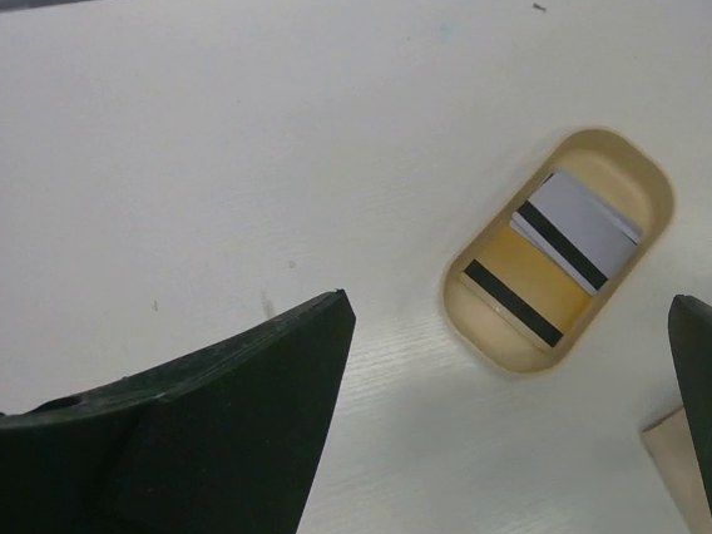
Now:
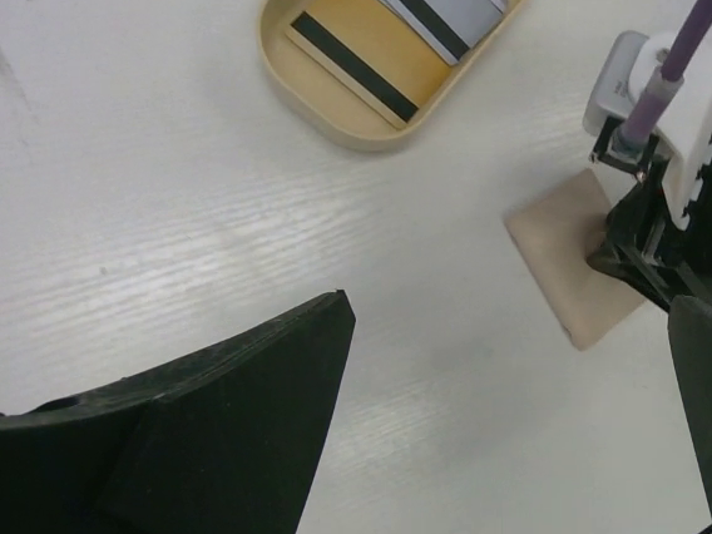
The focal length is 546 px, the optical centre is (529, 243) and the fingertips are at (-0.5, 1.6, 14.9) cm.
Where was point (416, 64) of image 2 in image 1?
[562, 296]
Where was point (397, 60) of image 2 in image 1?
[547, 294]
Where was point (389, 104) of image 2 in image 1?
[538, 332]
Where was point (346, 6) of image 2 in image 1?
[506, 252]
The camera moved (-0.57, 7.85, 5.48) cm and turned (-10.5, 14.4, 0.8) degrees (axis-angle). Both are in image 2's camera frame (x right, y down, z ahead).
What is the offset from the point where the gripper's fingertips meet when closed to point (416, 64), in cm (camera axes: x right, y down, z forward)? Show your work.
Same point in image 1: (562, 296)
Lens distortion: small
With the camera's turn undone = (562, 296) rotated by (10.5, -14.4, -0.8) degrees = (423, 196)
Shift in y = 196 - 64 = 132 px
Pixels from centre = 196 - 243 = -47 px
Depth = (focal length * move down - pixels from centre * move ahead) / shift = (546 * 7.85 - (-47) * 5.48) / 132 = (4286.1 - (-257.56)) / 132 = 4543.66 / 132 = 34.4 cm
Right of the camera = (x - centre x) * depth / focal length = (416 - 529) * 34.4 / 546 = -7.1 cm
Down from the camera = (y - centre y) * depth / focal length = (64 - 243) * 34.4 / 546 = -11.3 cm
Offset = (right, down, depth) - fingertips = (-7.1, -11.3, 34.4) - (-0.5, 1.6, 14.9) = (-6.6, -12.9, 19.5) cm
Is that point where the fingertips would close? no
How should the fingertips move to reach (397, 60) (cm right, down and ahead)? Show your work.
Same point in image 1: (547, 294)
Lens distortion: small
With the camera's turn undone = (547, 294) rotated by (10.5, -14.4, -0.8) degrees = (407, 194)
Shift in y = 194 - 60 = 134 px
Pixels from centre = 194 - 243 = -49 px
Depth = (focal length * move down - pixels from centre * move ahead) / shift = (546 * 7.85 - (-49) * 5.48) / 134 = (4286.1 - (-268.52)) / 134 = 4554.62 / 134 = 34.0 cm
Right of the camera = (x - centre x) * depth / focal length = (397 - 529) * 34.0 / 546 = -8.2 cm
Down from the camera = (y - centre y) * depth / focal length = (60 - 243) * 34.0 / 546 = -11.4 cm
Offset = (right, down, depth) - fingertips = (-8.2, -11.4, 34.0) - (-0.5, 1.6, 14.9) = (-7.7, -13.0, 19.1) cm
Is that point where the fingertips would close? no
